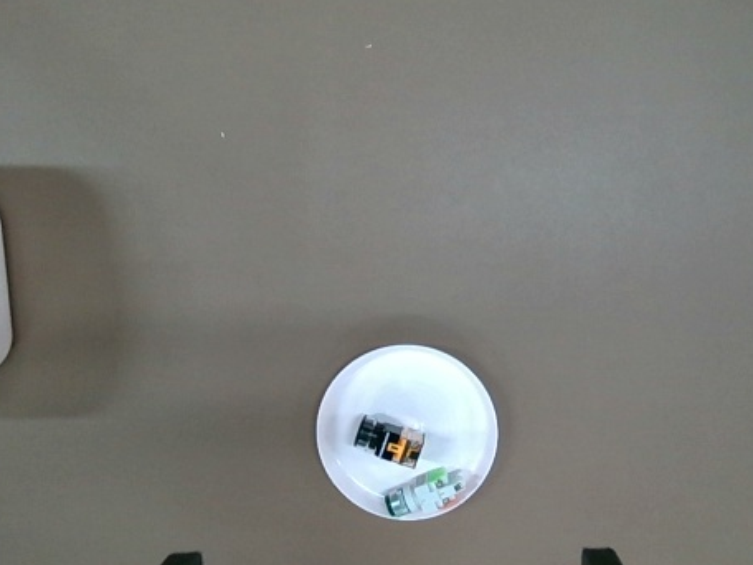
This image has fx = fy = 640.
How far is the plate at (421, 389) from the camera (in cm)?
65.4
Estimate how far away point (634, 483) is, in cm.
67.1
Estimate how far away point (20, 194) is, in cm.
63.6
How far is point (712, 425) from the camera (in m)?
0.66
